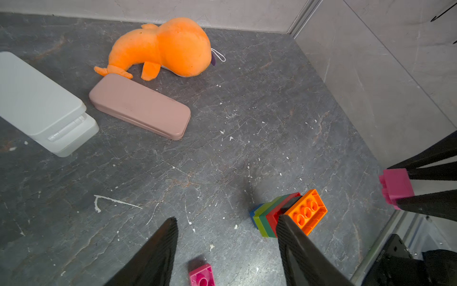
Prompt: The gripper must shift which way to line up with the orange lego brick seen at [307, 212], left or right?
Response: In the photo, the orange lego brick seen at [307, 212] is found to the right of the gripper.

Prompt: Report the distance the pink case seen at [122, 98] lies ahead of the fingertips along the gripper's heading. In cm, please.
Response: Counting only the direction the gripper points, the pink case seen at [122, 98] is ahead of the jaw tips by 21.3 cm.

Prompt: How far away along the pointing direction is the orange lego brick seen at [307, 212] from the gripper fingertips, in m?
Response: Along the gripper's pointing direction, the orange lego brick seen at [307, 212] lies ahead of the fingertips by 0.083 m.

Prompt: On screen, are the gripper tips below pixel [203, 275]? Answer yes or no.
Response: No.

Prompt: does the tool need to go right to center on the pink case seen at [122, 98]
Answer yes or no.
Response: no

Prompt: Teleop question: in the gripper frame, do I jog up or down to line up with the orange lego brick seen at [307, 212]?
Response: For pointing at the orange lego brick seen at [307, 212], the required vertical shift in the end effector's frame is down.

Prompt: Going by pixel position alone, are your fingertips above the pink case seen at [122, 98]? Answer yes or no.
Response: No.

